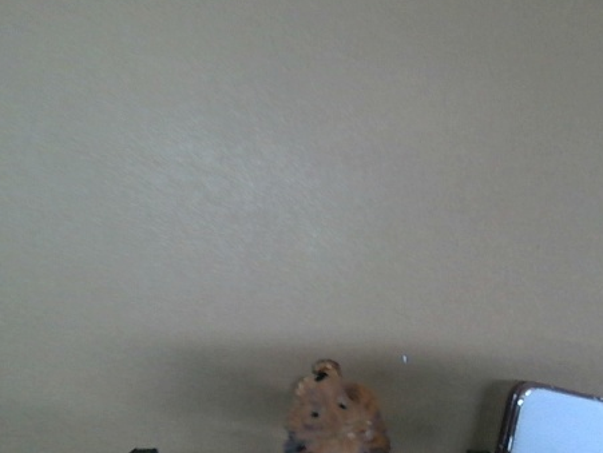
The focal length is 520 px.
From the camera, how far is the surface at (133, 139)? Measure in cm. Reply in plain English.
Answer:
Around 22.4 cm.
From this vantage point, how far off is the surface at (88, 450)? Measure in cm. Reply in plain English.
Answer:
That's 21.2 cm.
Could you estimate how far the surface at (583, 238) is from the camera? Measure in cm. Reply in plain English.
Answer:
Close to 21.0 cm.
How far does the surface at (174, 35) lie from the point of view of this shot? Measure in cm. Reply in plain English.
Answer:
It's about 22.8 cm away.
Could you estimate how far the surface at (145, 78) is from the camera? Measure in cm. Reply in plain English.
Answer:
Somewhere near 22.6 cm.
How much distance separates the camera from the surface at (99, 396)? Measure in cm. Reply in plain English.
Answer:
Depth: 21.4 cm.
